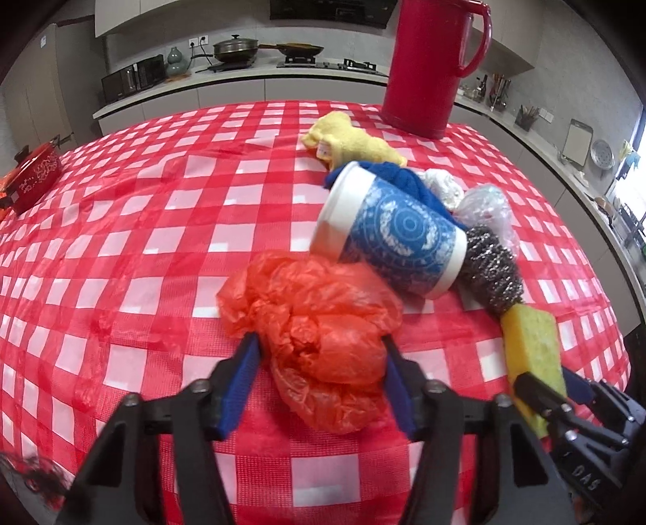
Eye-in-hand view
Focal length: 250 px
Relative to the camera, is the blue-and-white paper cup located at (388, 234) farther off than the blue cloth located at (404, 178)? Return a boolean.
false

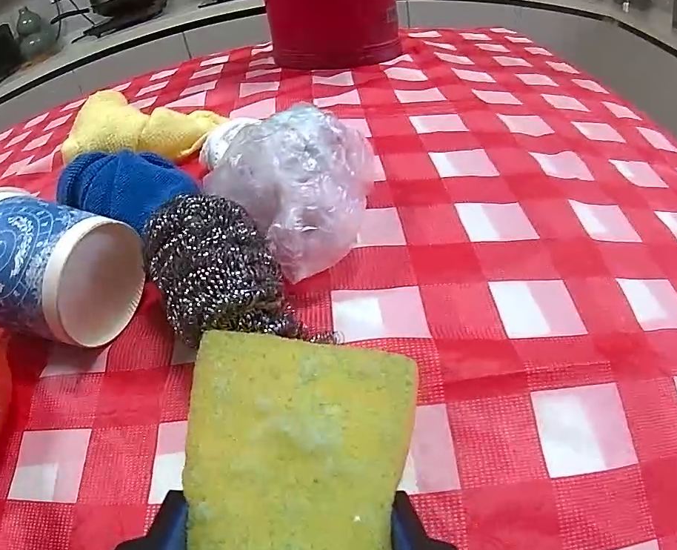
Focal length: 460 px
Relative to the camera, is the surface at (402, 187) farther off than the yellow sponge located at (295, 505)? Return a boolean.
true

